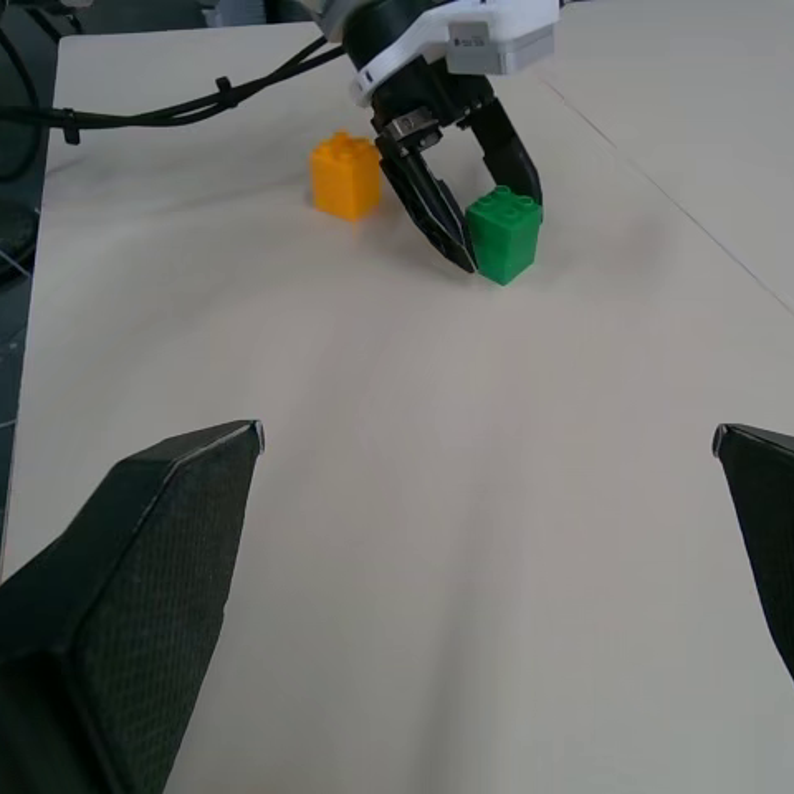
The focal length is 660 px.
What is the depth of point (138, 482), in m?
0.071
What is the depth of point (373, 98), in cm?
31.3
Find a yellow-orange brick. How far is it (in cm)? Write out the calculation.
Pixel: (346, 174)
Edge pixels: (345, 134), (345, 219)
Size in pixels = 219 - 134 = 85 px
Physical size ≈ 4.8 cm
Distance from the camera = focal length · physical size / size in pixels = 660 · 4.8 / 85 = 37.3 cm
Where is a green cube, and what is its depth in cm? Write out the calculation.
Pixel: (503, 222)
Edge pixels: (504, 187), (504, 283)
Size in pixels = 283 - 187 = 96 px
Physical size ≈ 5.1 cm
Distance from the camera = focal length · physical size / size in pixels = 660 · 5.1 / 96 = 35.1 cm
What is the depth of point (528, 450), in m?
0.281
